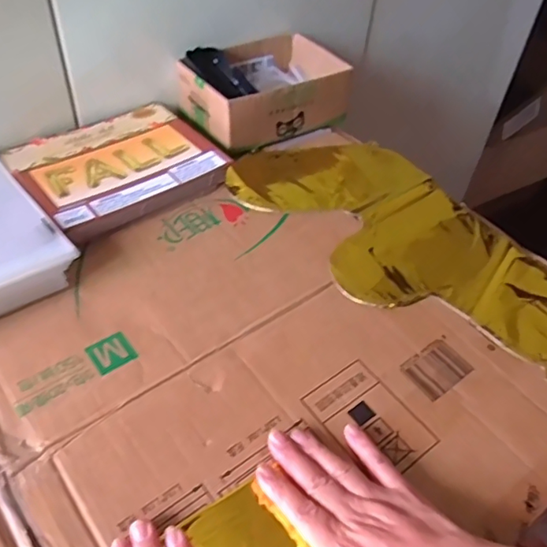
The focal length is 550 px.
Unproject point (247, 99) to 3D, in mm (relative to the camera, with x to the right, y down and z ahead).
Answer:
(-30, -195, 617)

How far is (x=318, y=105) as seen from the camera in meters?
0.68

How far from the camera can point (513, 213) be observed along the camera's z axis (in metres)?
2.09

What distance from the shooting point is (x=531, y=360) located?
476mm

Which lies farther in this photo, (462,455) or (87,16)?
(87,16)

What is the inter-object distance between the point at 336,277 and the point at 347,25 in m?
0.50

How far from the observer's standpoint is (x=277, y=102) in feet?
2.13

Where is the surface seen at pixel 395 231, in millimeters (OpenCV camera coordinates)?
(125, -43, 562)

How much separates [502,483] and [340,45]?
688mm

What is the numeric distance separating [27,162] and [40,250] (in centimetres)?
15.4

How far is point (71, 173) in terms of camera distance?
581 mm

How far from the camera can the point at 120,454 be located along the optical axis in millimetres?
390

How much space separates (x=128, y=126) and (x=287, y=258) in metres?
0.28

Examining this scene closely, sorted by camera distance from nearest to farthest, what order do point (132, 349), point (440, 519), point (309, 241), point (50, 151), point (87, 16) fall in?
point (440, 519) < point (132, 349) < point (309, 241) < point (50, 151) < point (87, 16)

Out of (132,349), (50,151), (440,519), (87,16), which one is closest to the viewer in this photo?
(440,519)

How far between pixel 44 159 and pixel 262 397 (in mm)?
370

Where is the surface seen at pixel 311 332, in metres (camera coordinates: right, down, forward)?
(0.033, 0.051, 0.474)

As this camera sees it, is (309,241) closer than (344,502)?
No

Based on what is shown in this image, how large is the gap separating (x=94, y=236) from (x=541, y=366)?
0.43 metres

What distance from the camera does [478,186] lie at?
208.4 cm

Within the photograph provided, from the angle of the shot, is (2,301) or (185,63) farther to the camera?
(185,63)

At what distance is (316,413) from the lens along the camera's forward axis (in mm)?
427

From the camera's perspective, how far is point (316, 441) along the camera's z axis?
397 mm
